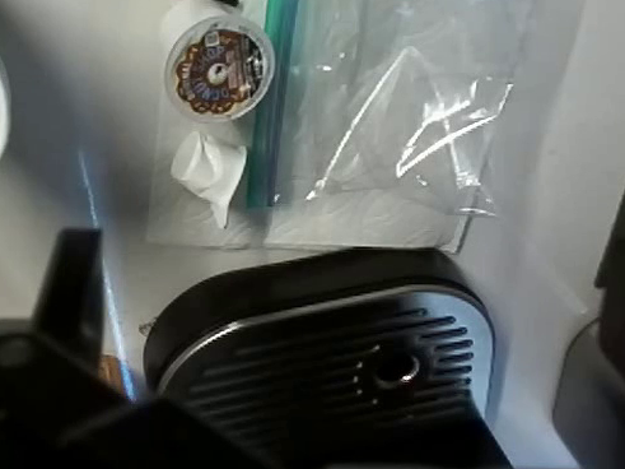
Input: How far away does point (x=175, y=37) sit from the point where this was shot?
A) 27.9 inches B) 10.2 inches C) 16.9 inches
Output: C)
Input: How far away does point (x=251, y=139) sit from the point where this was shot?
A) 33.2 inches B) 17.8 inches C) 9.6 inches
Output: B)
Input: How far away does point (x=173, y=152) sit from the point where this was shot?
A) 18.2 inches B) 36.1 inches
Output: A)
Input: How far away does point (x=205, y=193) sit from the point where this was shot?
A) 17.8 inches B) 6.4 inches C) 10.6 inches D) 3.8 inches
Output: A)
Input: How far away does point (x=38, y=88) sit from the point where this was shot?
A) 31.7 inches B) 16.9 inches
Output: B)
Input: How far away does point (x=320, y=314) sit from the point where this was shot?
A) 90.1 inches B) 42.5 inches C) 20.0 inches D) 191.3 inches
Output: C)
